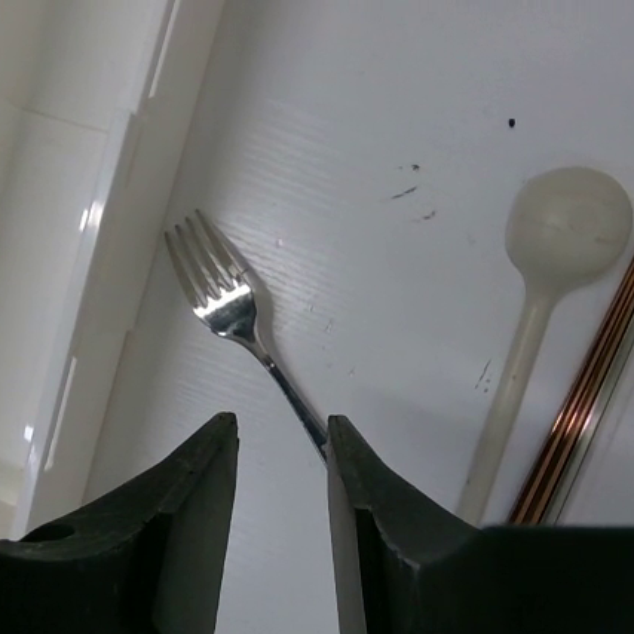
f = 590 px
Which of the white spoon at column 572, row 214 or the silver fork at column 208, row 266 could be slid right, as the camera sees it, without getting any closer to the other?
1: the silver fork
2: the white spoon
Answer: 2
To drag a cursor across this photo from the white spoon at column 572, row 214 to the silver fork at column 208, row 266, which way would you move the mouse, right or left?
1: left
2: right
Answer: 1
